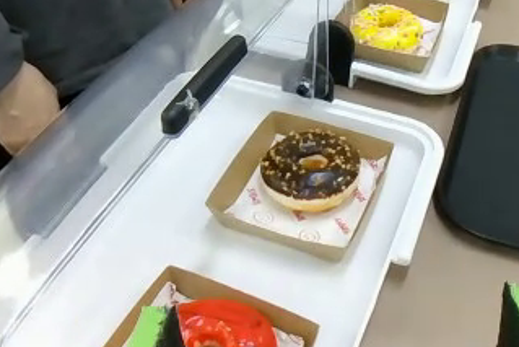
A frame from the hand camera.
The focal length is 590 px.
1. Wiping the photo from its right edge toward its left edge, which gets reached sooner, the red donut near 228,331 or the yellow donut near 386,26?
The yellow donut.
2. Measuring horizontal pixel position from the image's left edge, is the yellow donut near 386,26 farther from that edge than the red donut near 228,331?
Yes.
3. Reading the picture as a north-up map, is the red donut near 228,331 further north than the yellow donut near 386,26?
No.
